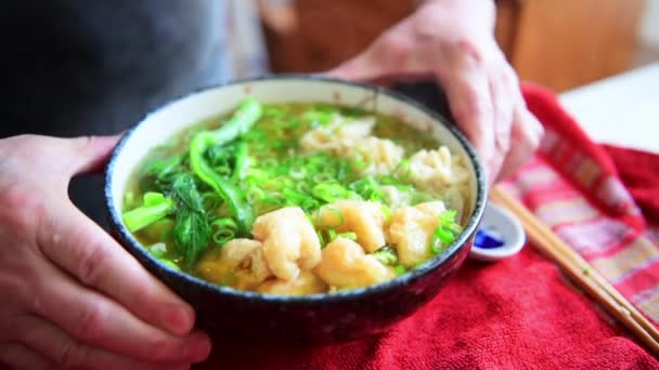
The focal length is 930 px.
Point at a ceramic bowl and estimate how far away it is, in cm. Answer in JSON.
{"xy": [294, 308], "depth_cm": 44.9}
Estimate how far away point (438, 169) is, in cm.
55.4
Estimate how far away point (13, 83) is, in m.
0.681
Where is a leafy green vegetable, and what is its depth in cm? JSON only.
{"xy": [211, 175], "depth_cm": 54.7}
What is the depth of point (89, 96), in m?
0.714
